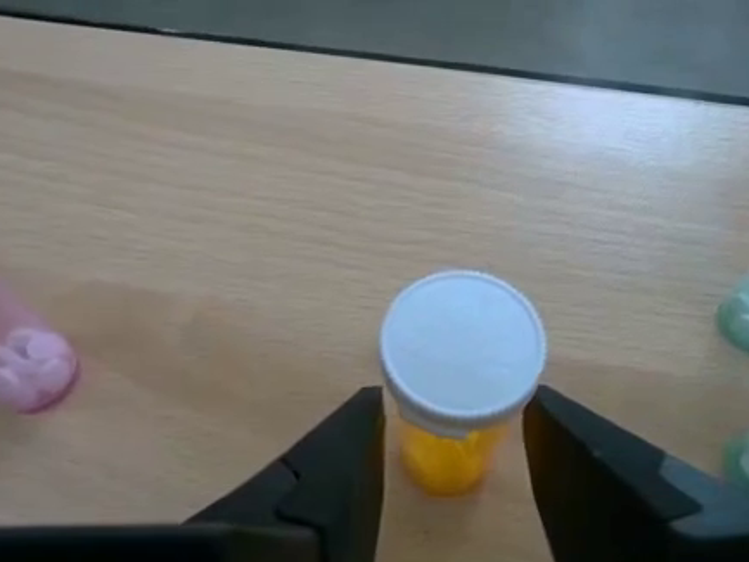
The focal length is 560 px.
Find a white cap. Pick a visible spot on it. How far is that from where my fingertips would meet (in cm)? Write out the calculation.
Where the fingertips would meet: pixel (465, 406), depth ≈ 10.9 cm
White cap: pixel (455, 370), depth ≈ 8.3 cm
Forward = object depth − fingertip depth = 8.3 − 10.9 = -2.6 cm
Right of the fingertips ≈ -0.4 cm
Down from the fingertips ≈ -1.0 cm
Total distance = √(forward² + right² + down²) = √((-2.6)² + (-0.4)² + (-1.0)²) = 2.8 cm
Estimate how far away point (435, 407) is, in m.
0.081
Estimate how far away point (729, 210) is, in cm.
18.1
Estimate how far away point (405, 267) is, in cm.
17.2
